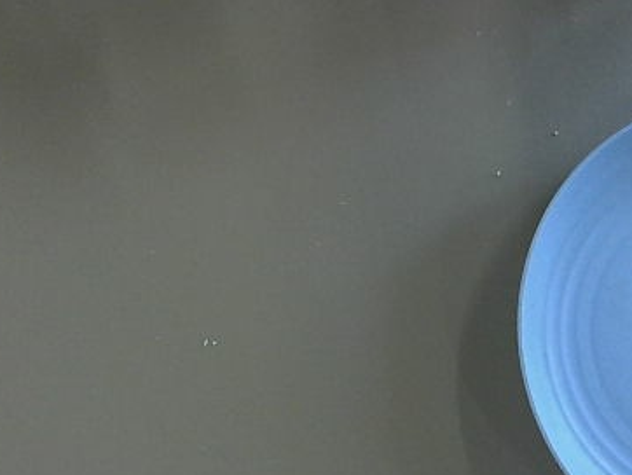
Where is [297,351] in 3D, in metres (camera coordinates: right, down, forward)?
(-0.009, 0.054, 0.381)

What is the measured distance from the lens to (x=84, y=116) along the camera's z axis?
39.4 cm

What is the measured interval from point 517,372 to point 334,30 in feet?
0.626

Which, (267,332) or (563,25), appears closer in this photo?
(267,332)

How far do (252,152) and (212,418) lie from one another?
0.128 m

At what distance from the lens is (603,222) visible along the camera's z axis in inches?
15.69

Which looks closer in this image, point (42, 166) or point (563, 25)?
point (42, 166)

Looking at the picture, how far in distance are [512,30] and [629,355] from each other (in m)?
0.173

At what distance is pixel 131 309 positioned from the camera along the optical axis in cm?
37.9

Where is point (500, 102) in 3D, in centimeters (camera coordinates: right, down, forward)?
(9.2, -6.8, 41.1)

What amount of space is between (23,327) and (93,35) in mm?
143

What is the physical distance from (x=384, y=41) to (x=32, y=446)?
0.839ft

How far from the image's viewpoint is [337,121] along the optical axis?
1.319 feet

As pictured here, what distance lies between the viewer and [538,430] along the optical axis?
38.3 cm

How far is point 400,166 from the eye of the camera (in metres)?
0.401

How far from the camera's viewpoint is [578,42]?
1.375 feet

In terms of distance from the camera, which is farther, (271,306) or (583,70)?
(583,70)

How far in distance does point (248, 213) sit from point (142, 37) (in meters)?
0.100

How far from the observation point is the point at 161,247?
0.385 metres

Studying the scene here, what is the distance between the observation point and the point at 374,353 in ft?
1.260

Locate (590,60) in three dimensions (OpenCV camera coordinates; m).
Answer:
(0.140, -0.090, 0.418)
